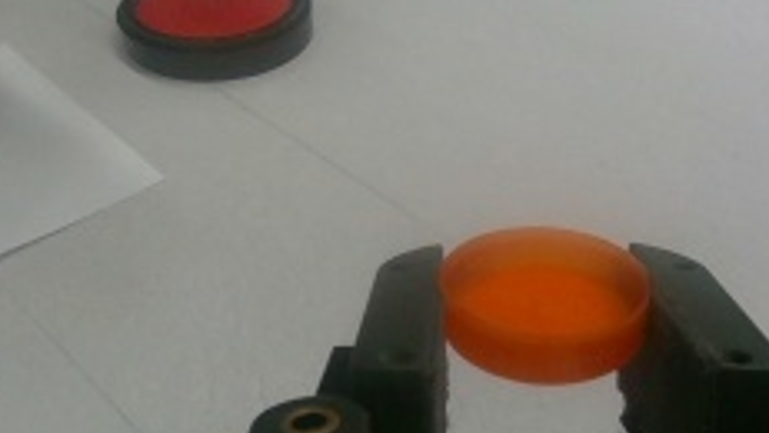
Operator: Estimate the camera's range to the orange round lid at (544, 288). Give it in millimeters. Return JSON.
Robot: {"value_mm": 85}
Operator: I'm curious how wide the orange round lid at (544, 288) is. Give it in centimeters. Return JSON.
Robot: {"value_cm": 2.2}
